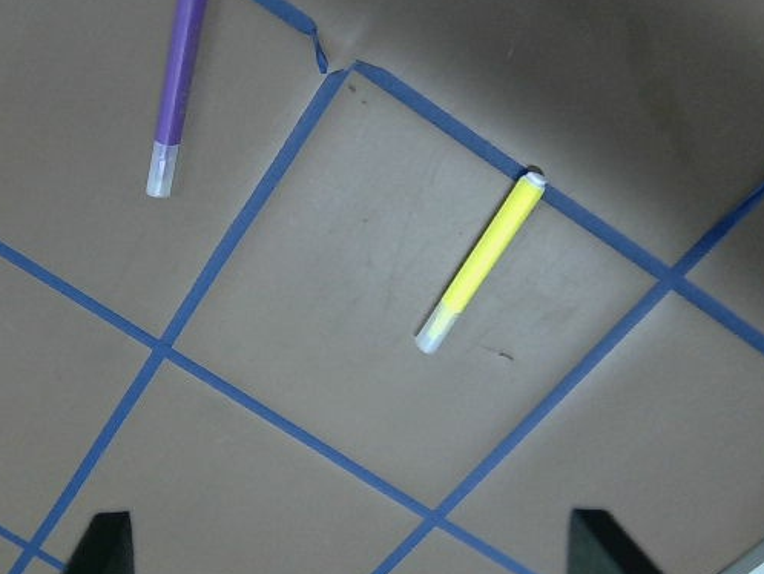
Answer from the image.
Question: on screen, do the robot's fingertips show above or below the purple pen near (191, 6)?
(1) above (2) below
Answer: 2

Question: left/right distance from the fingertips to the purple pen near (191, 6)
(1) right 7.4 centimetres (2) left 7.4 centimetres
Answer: 2

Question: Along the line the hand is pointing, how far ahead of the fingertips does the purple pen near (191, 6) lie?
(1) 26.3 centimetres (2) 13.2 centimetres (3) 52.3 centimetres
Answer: 1

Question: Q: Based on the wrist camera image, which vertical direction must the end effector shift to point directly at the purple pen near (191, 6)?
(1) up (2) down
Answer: 1

